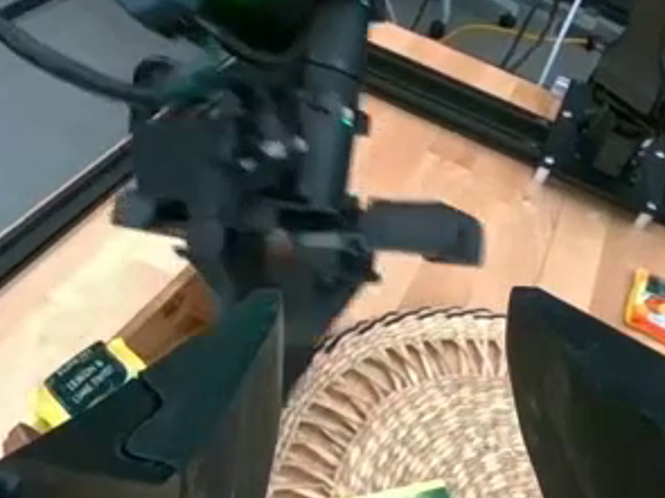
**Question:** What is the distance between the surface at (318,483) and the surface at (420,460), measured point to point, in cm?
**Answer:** 7.0 cm

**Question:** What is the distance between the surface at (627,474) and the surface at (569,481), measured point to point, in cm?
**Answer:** 1.5 cm

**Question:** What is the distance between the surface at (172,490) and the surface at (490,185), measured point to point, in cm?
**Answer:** 66.9 cm

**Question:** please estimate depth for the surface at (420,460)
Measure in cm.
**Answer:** 47.2 cm

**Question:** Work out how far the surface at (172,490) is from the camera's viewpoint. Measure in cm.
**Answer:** 6.1 cm

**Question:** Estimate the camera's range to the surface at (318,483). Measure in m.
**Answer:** 0.444 m

